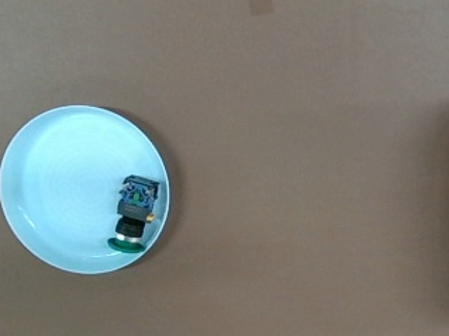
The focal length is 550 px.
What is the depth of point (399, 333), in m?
0.62
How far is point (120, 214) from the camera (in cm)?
57.0
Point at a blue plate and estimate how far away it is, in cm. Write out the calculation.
Location: (71, 156)
Opposite edges: (0, 189), (169, 189)
Size in the image = 169 - 0 = 169 px
Physical size ≈ 18.6 cm
Depth = focal length * physical size / size in the image = 550 * 18.6 / 169 = 60.5 cm
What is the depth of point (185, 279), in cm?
61.8
